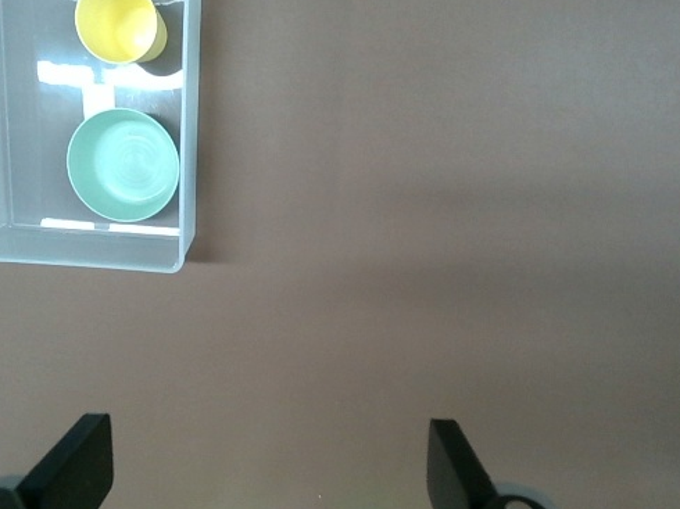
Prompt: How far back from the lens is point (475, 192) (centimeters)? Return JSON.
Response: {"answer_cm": 62.7}

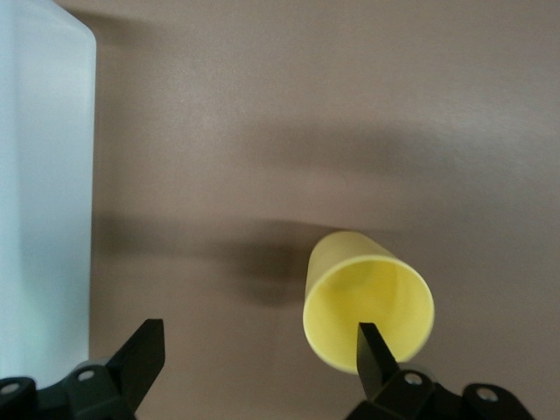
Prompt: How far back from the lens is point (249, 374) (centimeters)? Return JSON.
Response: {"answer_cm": 29.9}

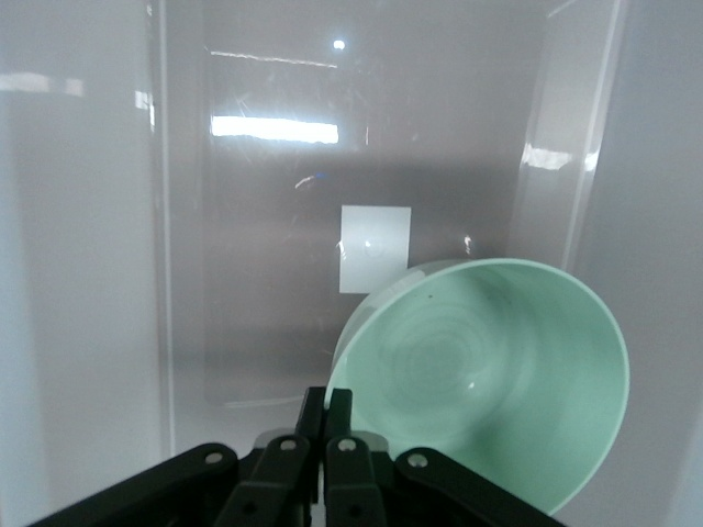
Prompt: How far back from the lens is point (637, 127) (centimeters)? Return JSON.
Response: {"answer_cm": 21.4}

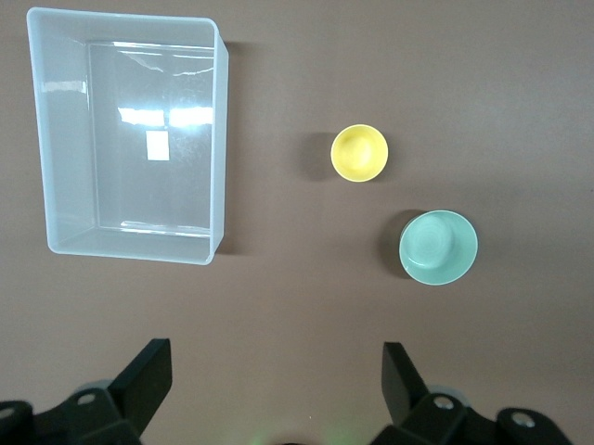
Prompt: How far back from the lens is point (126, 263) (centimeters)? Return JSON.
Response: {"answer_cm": 62.0}

